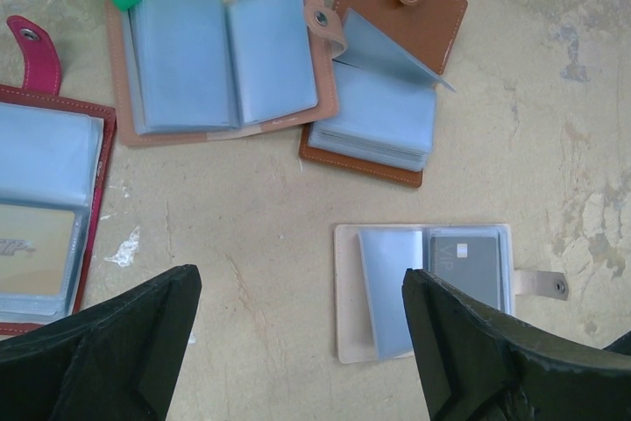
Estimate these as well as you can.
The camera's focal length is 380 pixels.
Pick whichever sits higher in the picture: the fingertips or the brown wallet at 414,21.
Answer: The brown wallet at 414,21
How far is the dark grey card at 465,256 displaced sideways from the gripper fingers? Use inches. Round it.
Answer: Right: 5 in
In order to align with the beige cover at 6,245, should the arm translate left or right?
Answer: Left
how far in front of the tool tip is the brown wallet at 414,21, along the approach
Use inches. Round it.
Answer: 9 in
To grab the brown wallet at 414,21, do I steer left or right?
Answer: Right
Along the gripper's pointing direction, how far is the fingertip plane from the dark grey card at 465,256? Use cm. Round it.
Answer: 9 cm
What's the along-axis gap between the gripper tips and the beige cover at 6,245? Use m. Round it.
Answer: 0.06 m
